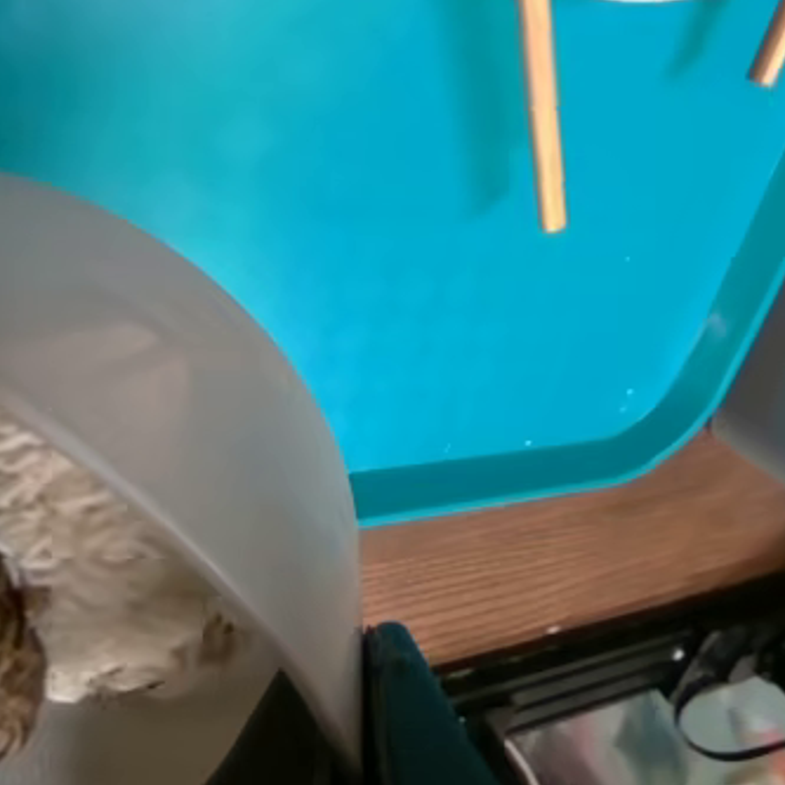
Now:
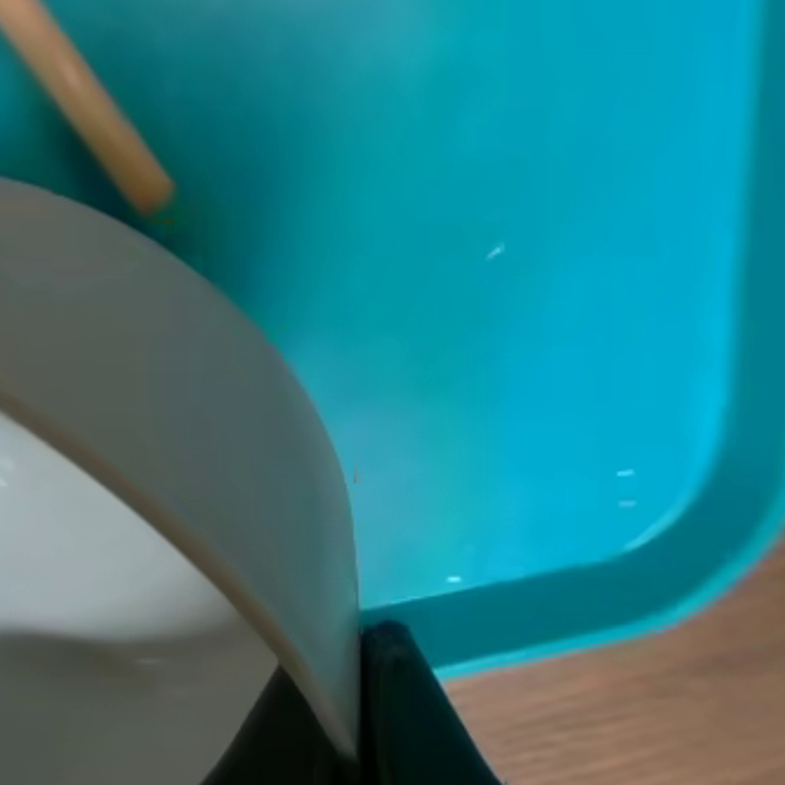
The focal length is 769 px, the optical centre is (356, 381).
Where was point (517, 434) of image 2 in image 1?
[591, 362]
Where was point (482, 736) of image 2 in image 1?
[495, 539]
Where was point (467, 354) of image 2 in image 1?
[589, 314]
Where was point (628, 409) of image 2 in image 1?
[644, 355]
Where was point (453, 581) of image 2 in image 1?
[526, 443]
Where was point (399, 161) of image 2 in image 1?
[606, 201]
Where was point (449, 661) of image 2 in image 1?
[522, 490]
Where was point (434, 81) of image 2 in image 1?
[640, 161]
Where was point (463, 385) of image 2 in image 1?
[579, 331]
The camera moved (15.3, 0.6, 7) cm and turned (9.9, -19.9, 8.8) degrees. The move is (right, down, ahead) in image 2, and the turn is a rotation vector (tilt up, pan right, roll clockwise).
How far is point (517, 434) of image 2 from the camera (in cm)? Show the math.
In image 1: (591, 362)
Lens distortion: small
Without the rotation = (591, 362) rotated by (-9.9, 19.9, -8.8) degrees = (940, 439)
Parallax in x = 940 - 517 = 423 px
Pixels from centre = 940 - 356 = 584 px
Depth = (focal length × move right - pixels from centre × move ahead) / parallax = (769 × 15.3 - 584 × 7) / 423 = (11765.7 - 4088) / 423 = 7677.7 / 423 = 18.2 cm
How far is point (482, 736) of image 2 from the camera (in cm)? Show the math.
In image 1: (495, 539)
Lens distortion: small
Without the rotation = (495, 539) rotated by (-9.9, 19.9, -8.8) degrees = (861, 668)
Parallax in x = 861 - 482 = 379 px
Pixels from centre = 861 - 356 = 505 px
Depth = (focal length × move right - pixels from centre × move ahead) / parallax = (769 × 15.3 - 505 × 7) / 379 = (11765.7 - 3535) / 379 = 8230.7 / 379 = 21.7 cm
